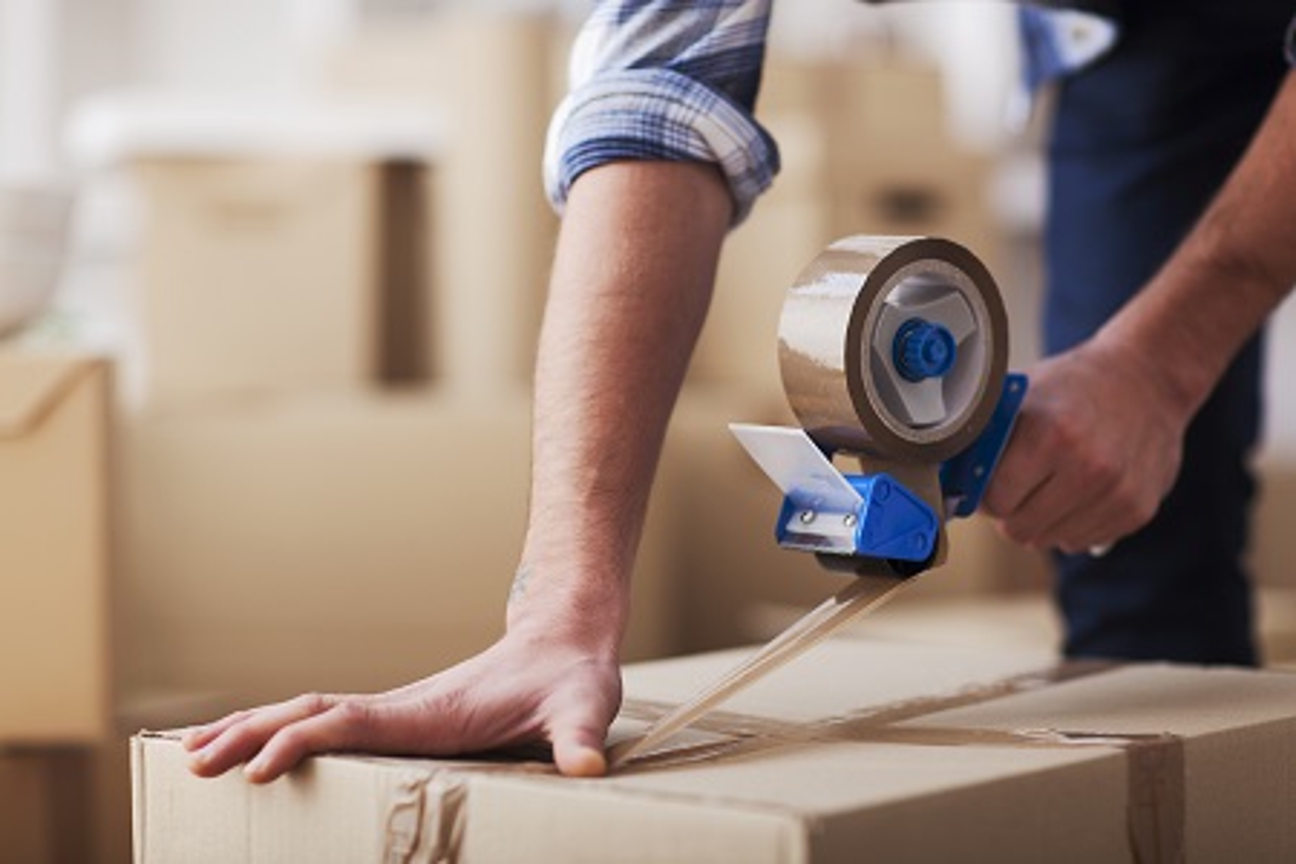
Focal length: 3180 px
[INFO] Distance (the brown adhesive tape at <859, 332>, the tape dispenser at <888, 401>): 0.04 m
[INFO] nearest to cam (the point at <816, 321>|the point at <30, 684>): the point at <816, 321>
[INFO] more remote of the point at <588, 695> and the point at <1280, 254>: the point at <1280, 254>
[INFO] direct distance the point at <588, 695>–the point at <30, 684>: 0.68 m
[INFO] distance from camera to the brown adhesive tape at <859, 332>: 1.37 m
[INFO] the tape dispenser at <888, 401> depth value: 1.40 m
